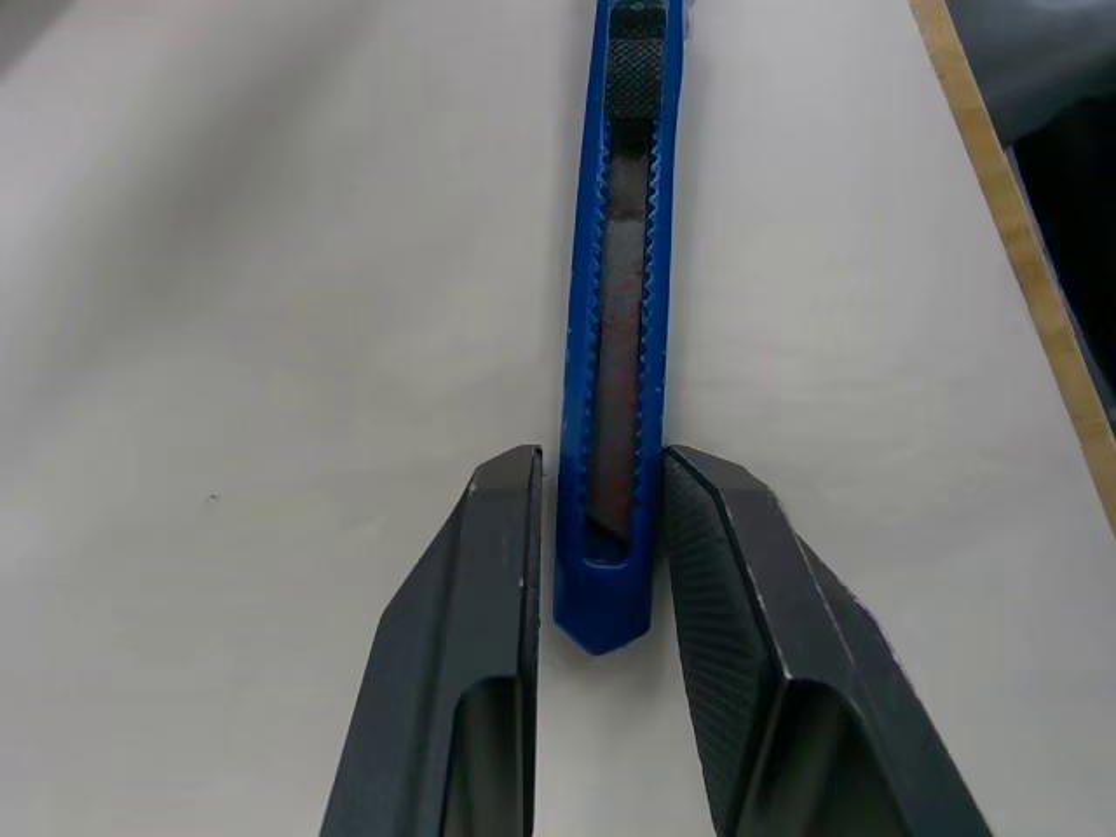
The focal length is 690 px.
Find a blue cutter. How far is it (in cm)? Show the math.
Pixel: (618, 316)
Edges: (570, 324), (667, 329)
Size in the image = √((667 − 570)² + (329 − 324)²) = 97 px
Real size ≈ 1.4 cm
Distance = focal length × real size ÷ size in the image = 690 × 1.4 ÷ 97 = 10.0 cm
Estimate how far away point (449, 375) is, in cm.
10.2
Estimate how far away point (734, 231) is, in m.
0.103
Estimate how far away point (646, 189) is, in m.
0.101
